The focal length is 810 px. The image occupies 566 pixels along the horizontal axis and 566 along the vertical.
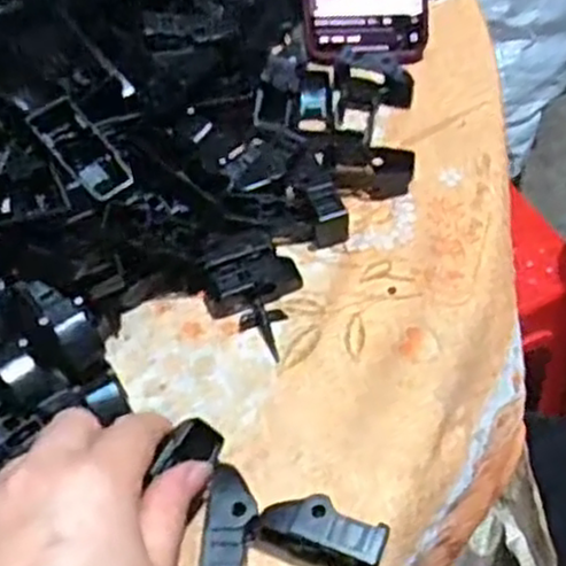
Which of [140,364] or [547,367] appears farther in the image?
[547,367]

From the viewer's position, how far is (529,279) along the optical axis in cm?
77.8

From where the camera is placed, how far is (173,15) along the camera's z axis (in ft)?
1.44

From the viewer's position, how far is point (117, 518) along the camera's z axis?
270 mm

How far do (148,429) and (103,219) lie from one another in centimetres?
10.3

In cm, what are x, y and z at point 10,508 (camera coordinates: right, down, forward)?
(-8.4, 7.1, 26.6)

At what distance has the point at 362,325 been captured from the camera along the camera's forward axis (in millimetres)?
386

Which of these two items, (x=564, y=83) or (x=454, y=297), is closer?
(x=454, y=297)

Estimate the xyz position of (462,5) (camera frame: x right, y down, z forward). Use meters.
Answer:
(0.117, -0.181, 0.520)

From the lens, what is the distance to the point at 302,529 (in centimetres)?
30.7

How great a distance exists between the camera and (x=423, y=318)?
15.22 inches

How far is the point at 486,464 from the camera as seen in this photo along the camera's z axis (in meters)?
0.39

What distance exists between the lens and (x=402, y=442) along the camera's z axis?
34.9 cm

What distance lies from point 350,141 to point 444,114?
0.07m

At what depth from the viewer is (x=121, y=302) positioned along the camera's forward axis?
0.39 m

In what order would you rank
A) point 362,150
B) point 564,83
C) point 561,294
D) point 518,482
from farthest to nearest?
1. point 564,83
2. point 561,294
3. point 518,482
4. point 362,150

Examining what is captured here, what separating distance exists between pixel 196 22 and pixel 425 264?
0.17 meters

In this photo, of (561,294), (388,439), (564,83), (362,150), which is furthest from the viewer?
(564,83)

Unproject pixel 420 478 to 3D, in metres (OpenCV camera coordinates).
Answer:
(0.060, 0.085, 0.342)

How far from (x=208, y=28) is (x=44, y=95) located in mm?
100

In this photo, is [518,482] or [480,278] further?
[518,482]

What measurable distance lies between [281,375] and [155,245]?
8.2 cm

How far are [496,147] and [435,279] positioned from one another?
0.333ft
